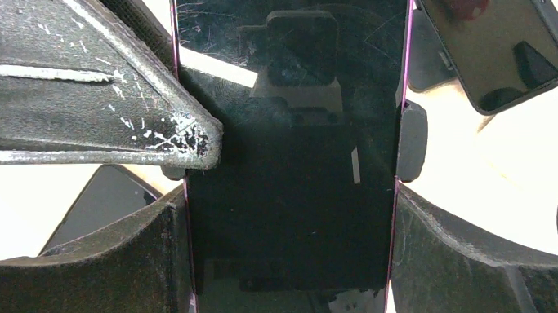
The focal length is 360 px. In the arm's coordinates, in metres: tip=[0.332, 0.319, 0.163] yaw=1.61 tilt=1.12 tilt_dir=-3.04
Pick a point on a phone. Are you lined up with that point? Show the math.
Phone: pixel (293, 13)
Where the gripper would land if lowered vertically: (292, 183)
Gap right in the picture ≈ 0.009 m
Gap up in the picture ≈ 0.043 m
Picture right, in the arm's axes = (cos(yaw), sin(yaw)) = (cos(1.61), sin(1.61)) = (-0.039, 0.999)
Picture up, in the arm's axes = (-sin(yaw), cos(yaw)) = (-0.999, -0.039)
Move = gap right * picture right + gap up * picture up = 0.009 * (-0.039, 0.999) + 0.043 * (-0.999, -0.039) = (-0.043, 0.007) m
New position = tip + move = (0.332, 0.319) + (-0.043, 0.007) = (0.289, 0.326) m
Distance to move = sqrt((-0.043)^2 + 0.007^2) = 0.044 m
Lined up (within 0.02 m)? 0.044 >= 0.02, so no
